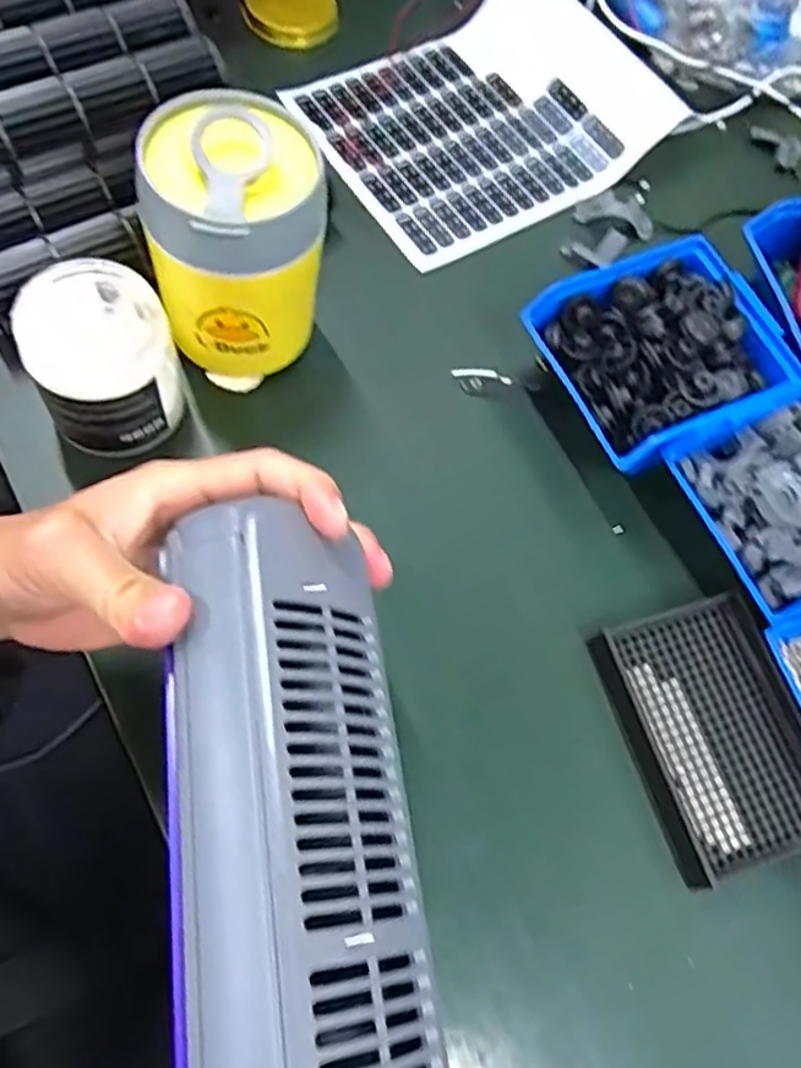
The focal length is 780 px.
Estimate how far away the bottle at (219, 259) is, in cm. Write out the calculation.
Opposite edges: (231, 89), (231, 391)
Actual size ~ 16.9 cm
Size in the image = 391 - 89 = 302 px
Depth = focal length * actual size / size in the image = 780 * 16.9 / 302 = 43.6 cm
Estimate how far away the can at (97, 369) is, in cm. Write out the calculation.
Opposite edges: (97, 257), (97, 455)
Actual size ~ 10.7 cm
Size in the image = 455 - 257 = 198 px
Depth = focal length * actual size / size in the image = 780 * 10.7 / 198 = 42.2 cm
